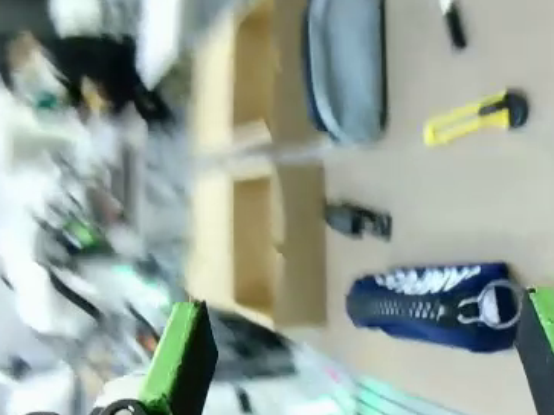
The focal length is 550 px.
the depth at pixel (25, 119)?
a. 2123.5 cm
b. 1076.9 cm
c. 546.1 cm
c.

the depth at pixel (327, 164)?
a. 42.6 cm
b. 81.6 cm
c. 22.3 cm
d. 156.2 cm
b.

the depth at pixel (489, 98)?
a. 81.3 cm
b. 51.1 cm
b.

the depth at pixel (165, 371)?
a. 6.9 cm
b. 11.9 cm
b.

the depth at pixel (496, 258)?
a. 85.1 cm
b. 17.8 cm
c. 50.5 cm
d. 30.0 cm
c.

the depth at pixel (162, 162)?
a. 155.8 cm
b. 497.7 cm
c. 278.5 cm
b.

